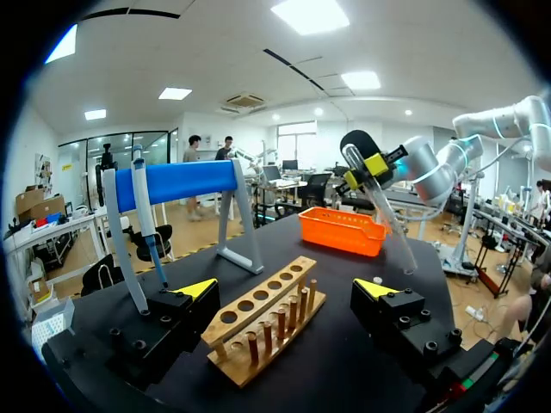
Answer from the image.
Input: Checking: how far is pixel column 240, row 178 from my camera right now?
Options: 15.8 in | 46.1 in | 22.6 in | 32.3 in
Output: 15.8 in
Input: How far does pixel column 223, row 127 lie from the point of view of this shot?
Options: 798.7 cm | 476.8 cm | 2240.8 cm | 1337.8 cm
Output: 476.8 cm
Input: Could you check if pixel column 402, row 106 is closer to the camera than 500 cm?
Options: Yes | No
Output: Yes
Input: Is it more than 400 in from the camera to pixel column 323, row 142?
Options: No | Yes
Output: No
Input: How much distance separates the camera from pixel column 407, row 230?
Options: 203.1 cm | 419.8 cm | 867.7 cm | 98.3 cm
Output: 203.1 cm
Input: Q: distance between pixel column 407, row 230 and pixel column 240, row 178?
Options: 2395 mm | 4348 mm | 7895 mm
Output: 2395 mm
